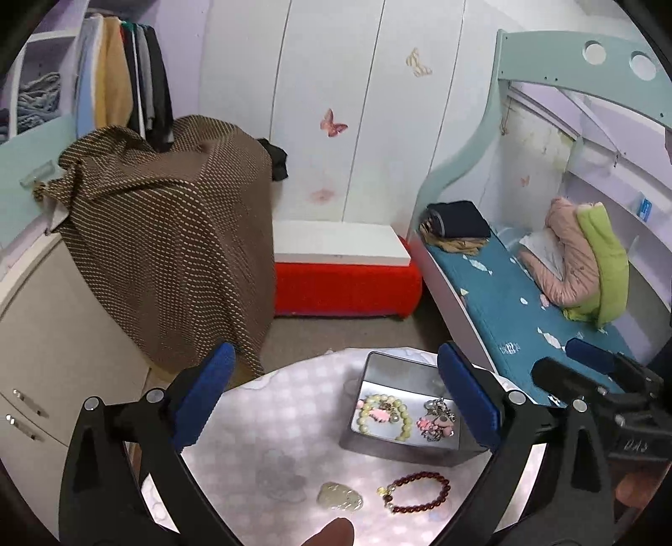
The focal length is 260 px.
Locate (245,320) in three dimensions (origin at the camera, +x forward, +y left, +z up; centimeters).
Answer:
(58.4, 21.7, -12.0)

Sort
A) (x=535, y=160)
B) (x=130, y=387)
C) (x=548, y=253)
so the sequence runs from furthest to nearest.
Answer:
(x=535, y=160)
(x=548, y=253)
(x=130, y=387)

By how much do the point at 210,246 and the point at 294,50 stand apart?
93.0 cm

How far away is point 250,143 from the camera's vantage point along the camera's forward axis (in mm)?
715

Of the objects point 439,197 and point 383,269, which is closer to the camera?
point 383,269

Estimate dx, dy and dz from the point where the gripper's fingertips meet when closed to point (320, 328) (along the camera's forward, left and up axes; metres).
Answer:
(1.089, 0.076, -0.246)

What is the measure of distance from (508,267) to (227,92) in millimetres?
1570

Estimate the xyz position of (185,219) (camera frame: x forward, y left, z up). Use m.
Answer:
(0.415, 0.282, 0.094)

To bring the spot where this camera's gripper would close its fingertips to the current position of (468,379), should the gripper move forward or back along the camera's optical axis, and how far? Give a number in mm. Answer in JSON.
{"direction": "back", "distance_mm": 50}

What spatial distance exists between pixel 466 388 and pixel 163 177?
0.540 m

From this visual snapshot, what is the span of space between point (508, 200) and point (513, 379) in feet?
3.815

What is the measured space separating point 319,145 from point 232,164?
625 millimetres

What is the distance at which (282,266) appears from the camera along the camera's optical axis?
1.033m

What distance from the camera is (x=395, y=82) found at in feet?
2.971

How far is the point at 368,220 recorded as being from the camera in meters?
1.332

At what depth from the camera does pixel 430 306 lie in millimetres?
1429

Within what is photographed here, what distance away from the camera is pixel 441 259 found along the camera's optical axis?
1092mm

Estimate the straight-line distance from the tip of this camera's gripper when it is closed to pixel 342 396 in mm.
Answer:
187

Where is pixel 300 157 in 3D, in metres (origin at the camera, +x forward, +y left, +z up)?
(1.094, 0.163, 0.516)

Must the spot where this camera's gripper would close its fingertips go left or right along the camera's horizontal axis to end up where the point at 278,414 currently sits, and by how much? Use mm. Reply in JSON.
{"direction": "left", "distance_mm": 64}

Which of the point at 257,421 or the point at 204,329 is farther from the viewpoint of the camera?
the point at 204,329

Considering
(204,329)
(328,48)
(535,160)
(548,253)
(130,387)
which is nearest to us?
(204,329)

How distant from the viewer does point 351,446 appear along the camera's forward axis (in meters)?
0.213

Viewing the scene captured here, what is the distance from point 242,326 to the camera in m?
0.568

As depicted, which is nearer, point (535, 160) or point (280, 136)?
point (280, 136)

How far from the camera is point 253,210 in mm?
689

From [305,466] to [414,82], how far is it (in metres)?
1.319
